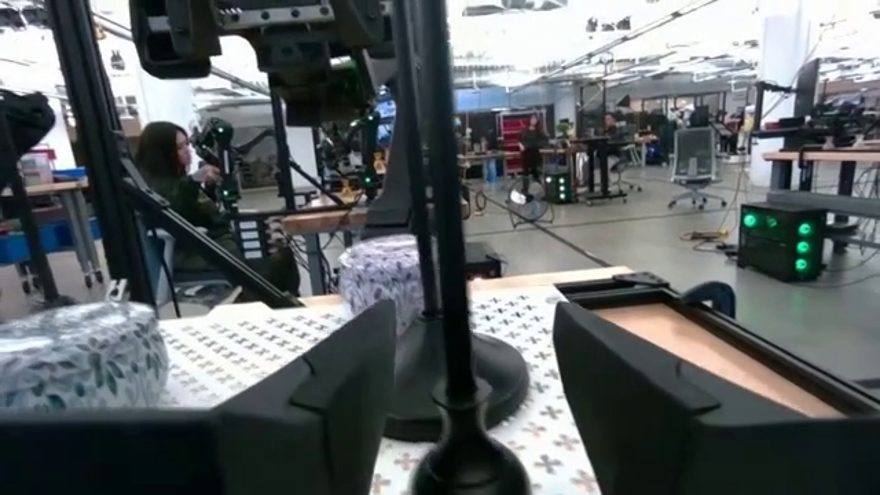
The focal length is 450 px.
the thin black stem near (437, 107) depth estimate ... 3.0 in.
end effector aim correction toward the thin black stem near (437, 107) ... Left by 0.4 in and up by 2.0 in.
